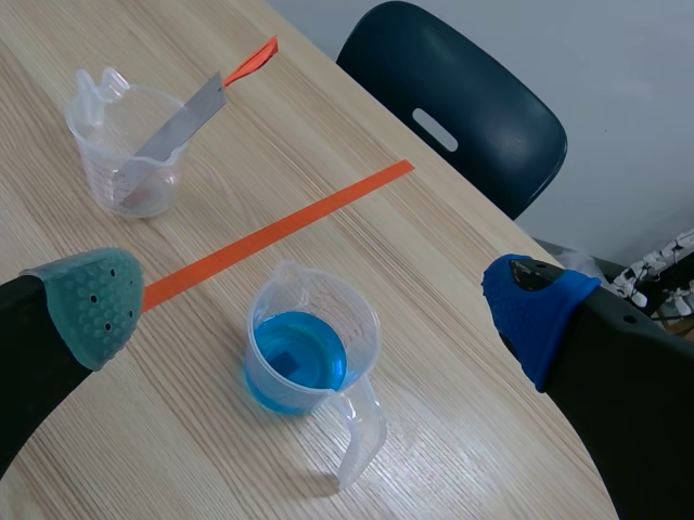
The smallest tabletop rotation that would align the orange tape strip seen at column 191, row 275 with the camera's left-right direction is 45°.
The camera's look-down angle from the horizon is 50°.
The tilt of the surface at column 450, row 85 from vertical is 14°.
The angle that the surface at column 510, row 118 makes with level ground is 49°.
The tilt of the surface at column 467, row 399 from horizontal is 0°.
